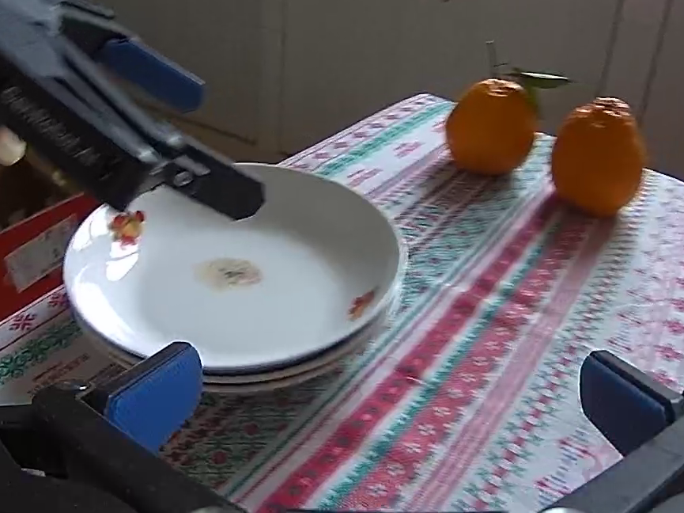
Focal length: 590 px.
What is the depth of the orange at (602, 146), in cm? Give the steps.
Real span ≈ 9.3 cm
Edges: (582, 210), (618, 99)
Span in pixels = √((618 - 582)² + (210 - 99)²) = 117 px
Distance from the camera = focal length · real span / span in pixels = 590 · 9.3 / 117 = 46.9 cm
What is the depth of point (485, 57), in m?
1.141
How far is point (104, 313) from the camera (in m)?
0.271
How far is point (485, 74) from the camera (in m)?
1.155
